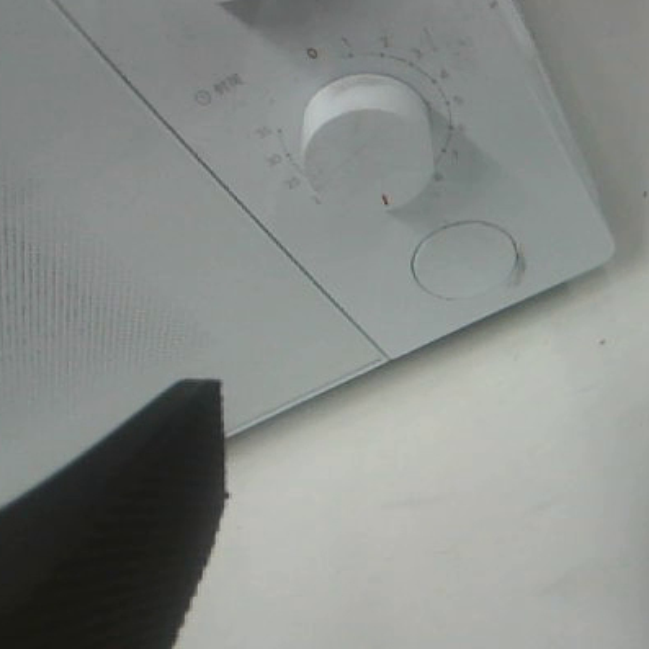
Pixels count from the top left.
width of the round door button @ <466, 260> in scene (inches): 1.4
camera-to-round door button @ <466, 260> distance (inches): 10.7
